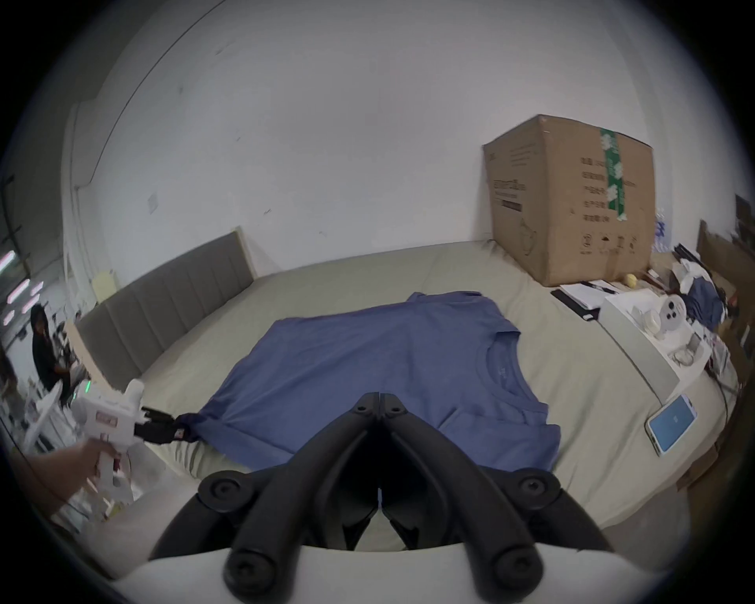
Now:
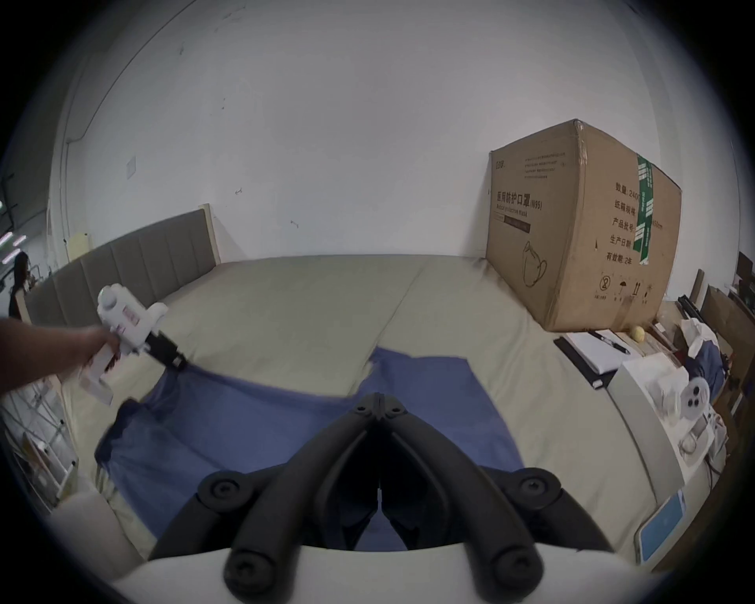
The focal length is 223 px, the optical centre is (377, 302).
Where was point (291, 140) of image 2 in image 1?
[308, 161]
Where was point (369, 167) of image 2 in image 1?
[380, 176]
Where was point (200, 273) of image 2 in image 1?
[241, 288]
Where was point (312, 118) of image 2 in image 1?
[323, 139]
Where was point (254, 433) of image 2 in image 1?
[333, 377]
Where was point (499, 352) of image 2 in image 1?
[505, 304]
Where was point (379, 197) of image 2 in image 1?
[393, 200]
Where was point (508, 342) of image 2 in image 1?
[511, 298]
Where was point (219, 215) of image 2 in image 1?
[251, 235]
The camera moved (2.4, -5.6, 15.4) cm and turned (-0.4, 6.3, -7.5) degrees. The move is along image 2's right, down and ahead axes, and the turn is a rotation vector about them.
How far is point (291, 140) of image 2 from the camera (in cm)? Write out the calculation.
Same point in image 1: (308, 161)
Lens distortion: too large to triangulate
Depth by eye ~ 83.2 cm
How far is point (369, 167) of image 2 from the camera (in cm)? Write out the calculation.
Same point in image 1: (380, 176)
Lens distortion: too large to triangulate
Depth by eye ~ 87.1 cm
